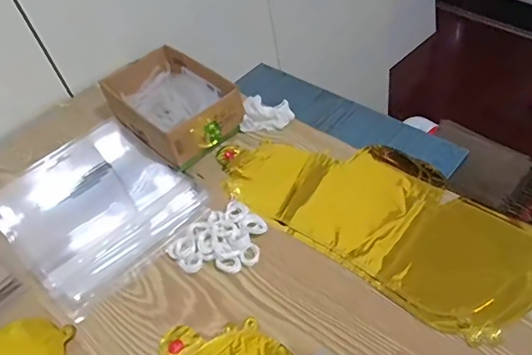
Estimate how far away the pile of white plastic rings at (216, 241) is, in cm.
56.6
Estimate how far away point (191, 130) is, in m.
0.660
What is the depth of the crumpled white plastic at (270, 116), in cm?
69.8
